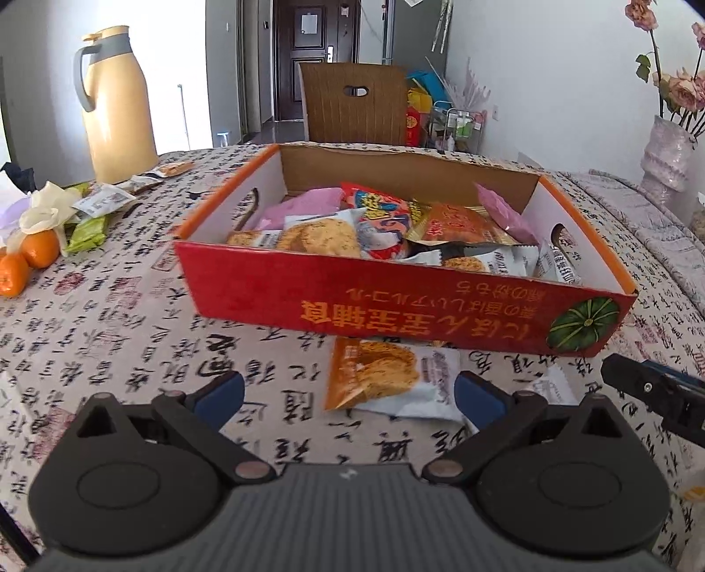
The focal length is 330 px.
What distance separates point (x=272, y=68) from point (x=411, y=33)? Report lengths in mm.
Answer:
2294 millimeters
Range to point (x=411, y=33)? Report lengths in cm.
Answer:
216 centimeters
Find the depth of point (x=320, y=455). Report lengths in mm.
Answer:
161 millimeters
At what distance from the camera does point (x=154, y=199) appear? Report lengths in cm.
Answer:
40 centimeters
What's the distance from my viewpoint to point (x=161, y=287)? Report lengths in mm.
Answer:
259 millimeters
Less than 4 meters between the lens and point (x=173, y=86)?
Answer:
Yes
